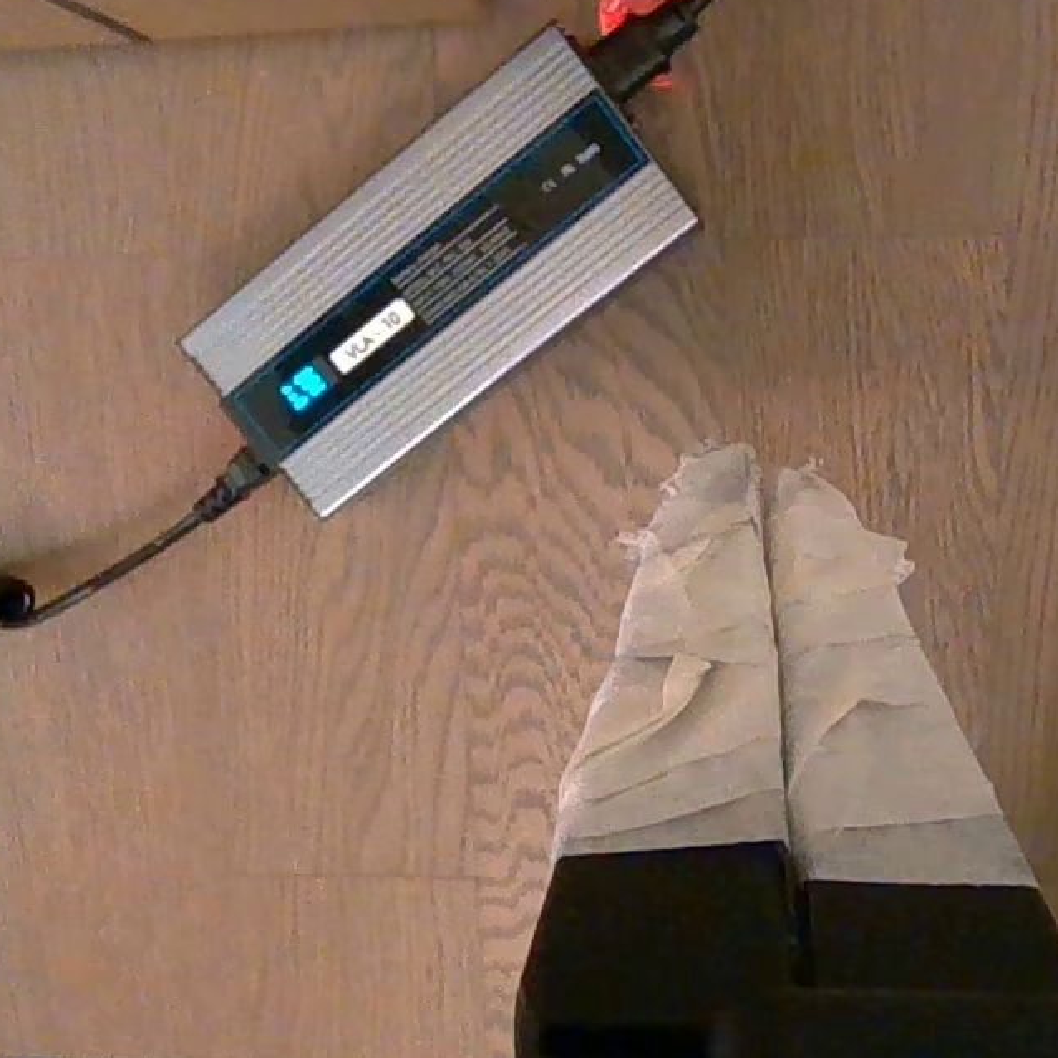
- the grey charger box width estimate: 10cm
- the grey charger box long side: 21cm
